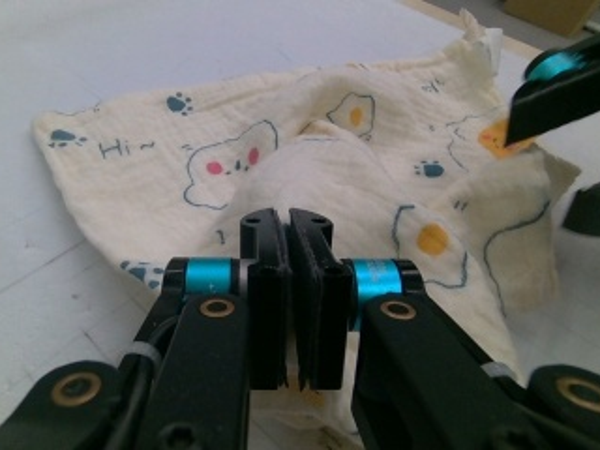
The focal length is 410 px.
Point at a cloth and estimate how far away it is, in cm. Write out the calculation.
Position in the image: (164, 167)
Endpoints: (41, 116), (551, 204)
Apparent size = √((551 − 41)² + (204 − 116)²) = 518 px
Actual size ≈ 23.0 cm
Distance from the camera = focal length × actual size / apparent size = 410 × 23.0 / 518 = 18.2 cm
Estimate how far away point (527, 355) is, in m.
0.155
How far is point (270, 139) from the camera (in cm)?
19.4
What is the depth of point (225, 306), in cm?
7.1
